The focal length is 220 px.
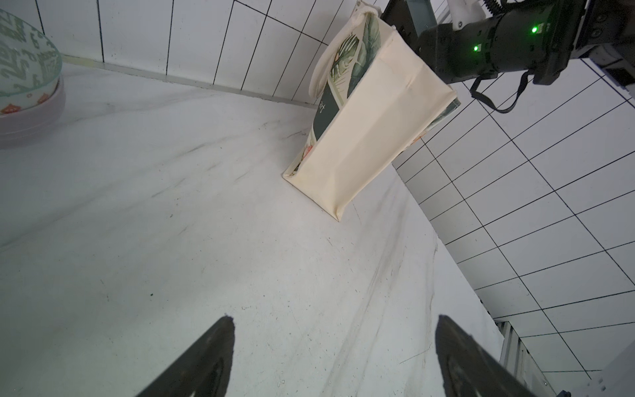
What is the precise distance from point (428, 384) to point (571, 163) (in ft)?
1.704

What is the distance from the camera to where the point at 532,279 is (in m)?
0.549

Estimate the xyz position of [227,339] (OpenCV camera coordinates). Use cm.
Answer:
(-4.1, 5.3, 9.0)

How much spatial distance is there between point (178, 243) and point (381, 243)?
356 millimetres

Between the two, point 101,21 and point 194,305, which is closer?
point 194,305

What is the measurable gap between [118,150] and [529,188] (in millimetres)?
777

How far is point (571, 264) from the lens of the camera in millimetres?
498

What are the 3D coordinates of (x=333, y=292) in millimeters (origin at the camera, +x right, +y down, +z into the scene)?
(8, 132, 338)

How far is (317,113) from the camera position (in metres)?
0.369

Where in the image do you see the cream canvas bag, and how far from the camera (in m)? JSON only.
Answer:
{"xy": [371, 130], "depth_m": 0.334}

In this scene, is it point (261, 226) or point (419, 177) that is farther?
point (419, 177)

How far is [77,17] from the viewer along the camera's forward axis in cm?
28.8

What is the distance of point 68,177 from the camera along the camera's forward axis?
227mm

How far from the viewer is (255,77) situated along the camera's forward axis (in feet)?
1.577

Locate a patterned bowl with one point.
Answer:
(23, 69)

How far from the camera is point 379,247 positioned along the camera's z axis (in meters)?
0.458

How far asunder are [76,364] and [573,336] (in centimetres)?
84.5

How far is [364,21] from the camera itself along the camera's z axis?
12.00 inches

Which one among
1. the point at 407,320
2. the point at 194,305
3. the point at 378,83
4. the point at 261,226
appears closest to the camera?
the point at 194,305
